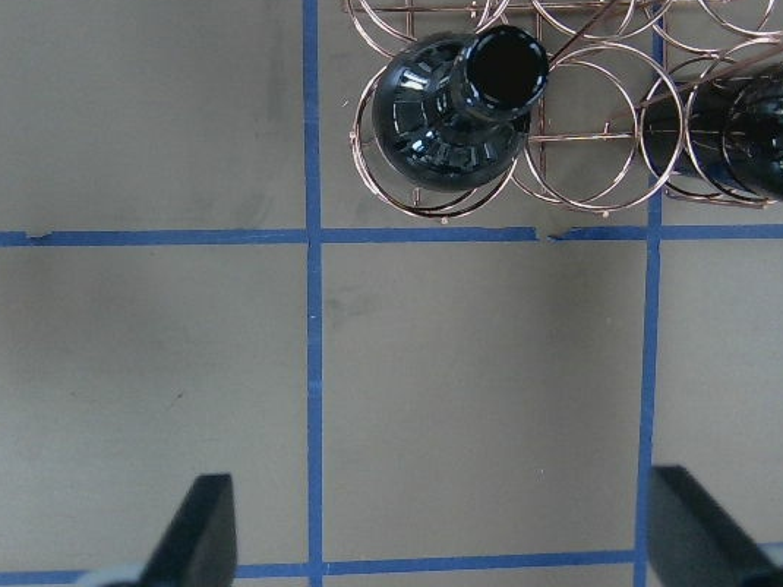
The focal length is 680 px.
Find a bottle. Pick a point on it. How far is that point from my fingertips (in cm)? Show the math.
Where the fingertips would meet: at (436, 485), depth ≈ 16.0 cm
Bottle: at (458, 92), depth ≈ 21.8 cm
Ahead = object depth - fingertip depth = 21.8 - 16.0 = 5.8 cm
Right of the fingertips ≈ 1.1 cm
Down from the fingertips ≈ -10.5 cm
Distance = sqrt(ahead^2 + right^2 + down^2) = sqrt(5.8^2 + 1.1^2 + (-10.5)^2) = 12.0 cm
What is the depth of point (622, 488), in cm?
48.8
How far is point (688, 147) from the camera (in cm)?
35.3
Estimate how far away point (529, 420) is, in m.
0.479
